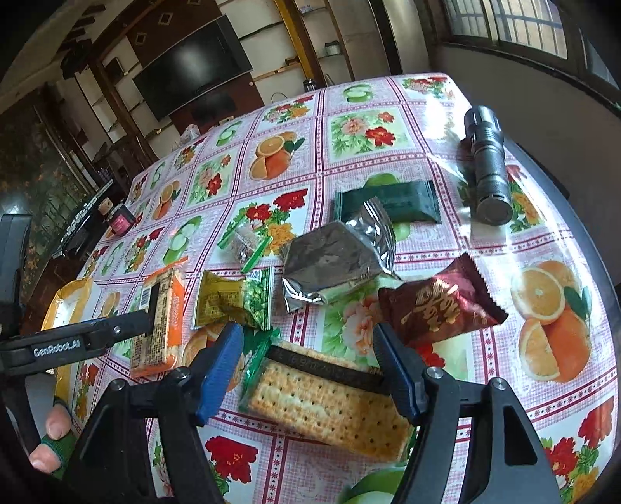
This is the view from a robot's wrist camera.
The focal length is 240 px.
How much more depth does point (x=293, y=153) have than the green-edged cracker pack at (x=330, y=407) in cm? -> Depth difference is 17.7 cm.
Is point (x=225, y=192) or point (x=472, y=203) the nearer one? -> The nearer one is point (x=472, y=203).
Out of point (x=206, y=115) and point (x=243, y=293), which one is the farther away? -> Point (x=206, y=115) is farther.
Say how much deeper point (x=139, y=101) sits than point (x=329, y=298). Report lengths in cm. -> 156.1 cm, approximately.
distance from point (x=472, y=203) to the green-edged cracker pack at (x=330, y=407) in cm? -> It's about 19.4 cm.
Say how far point (x=293, y=153) is from point (x=329, y=298). Report lengths in cm. -> About 20.6 cm apart.
Tell me the distance between point (x=206, y=115) and point (x=243, y=293). Report lengths in cm. -> I get 260.0 cm.
